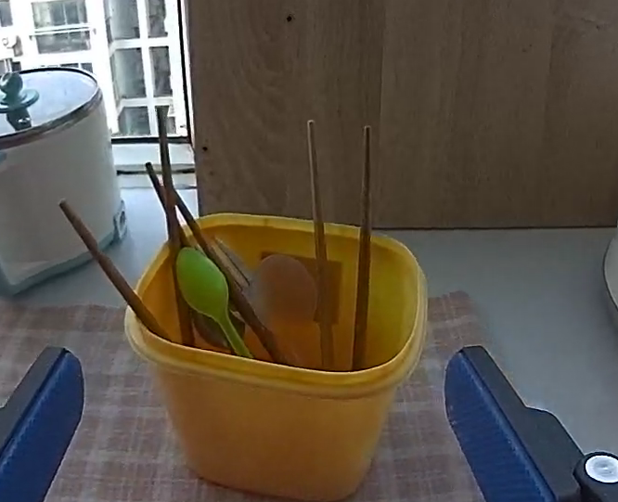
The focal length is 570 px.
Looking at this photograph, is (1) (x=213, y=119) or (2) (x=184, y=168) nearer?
(1) (x=213, y=119)

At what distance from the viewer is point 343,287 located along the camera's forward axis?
348 millimetres

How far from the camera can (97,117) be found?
470 mm

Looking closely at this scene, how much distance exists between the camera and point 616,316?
0.438 m

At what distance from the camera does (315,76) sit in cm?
49.7

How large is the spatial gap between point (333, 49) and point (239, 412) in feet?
1.116

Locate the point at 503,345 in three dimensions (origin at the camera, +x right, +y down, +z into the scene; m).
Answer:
(0.161, 0.080, 0.450)

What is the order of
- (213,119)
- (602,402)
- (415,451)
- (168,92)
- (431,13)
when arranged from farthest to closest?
(168,92) > (213,119) > (431,13) > (602,402) > (415,451)

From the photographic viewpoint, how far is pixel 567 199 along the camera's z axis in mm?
568

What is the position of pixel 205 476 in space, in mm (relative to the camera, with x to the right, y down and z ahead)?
(-63, 144, 338)

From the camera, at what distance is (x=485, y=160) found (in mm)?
544

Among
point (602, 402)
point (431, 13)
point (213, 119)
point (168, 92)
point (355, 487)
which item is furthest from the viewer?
point (168, 92)

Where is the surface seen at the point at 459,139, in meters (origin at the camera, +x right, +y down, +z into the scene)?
(0.147, -0.105, 0.532)

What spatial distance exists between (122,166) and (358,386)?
0.489 metres

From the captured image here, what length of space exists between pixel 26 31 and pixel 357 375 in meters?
0.566

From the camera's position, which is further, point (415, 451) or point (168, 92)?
point (168, 92)

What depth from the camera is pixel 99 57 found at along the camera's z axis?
600 mm

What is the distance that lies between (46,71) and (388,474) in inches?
19.28

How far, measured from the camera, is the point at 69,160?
0.446 meters

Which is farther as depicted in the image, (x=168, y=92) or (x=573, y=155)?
(x=168, y=92)

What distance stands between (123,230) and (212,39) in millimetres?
209

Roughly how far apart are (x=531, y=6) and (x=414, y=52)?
0.408ft

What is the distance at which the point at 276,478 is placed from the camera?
31.6 centimetres
